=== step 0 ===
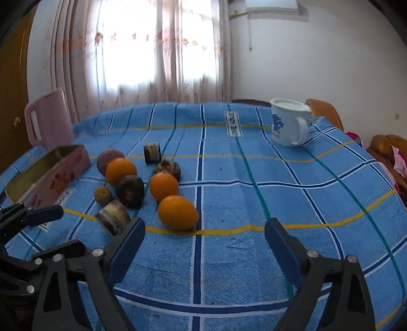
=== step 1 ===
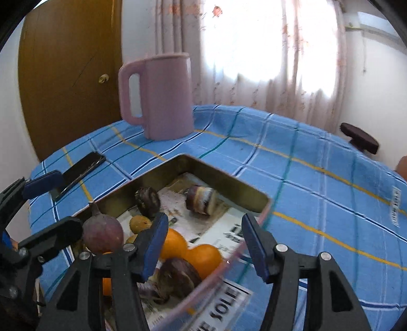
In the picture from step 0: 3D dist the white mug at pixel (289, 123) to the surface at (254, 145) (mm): 95
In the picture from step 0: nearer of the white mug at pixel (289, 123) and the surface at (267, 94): white mug at pixel (289, 123)
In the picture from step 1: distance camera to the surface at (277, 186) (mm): 240
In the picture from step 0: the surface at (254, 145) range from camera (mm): 329
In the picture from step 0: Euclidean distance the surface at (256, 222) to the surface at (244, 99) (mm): 2327
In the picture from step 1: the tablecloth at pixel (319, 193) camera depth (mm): 220
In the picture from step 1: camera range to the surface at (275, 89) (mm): 1151
